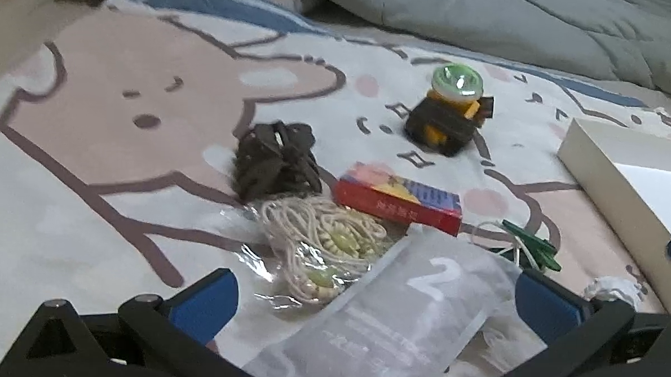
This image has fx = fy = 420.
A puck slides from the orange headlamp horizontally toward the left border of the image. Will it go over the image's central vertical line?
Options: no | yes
yes
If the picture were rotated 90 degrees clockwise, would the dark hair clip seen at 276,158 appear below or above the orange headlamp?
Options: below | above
above
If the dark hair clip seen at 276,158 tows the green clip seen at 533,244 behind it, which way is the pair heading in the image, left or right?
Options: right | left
left
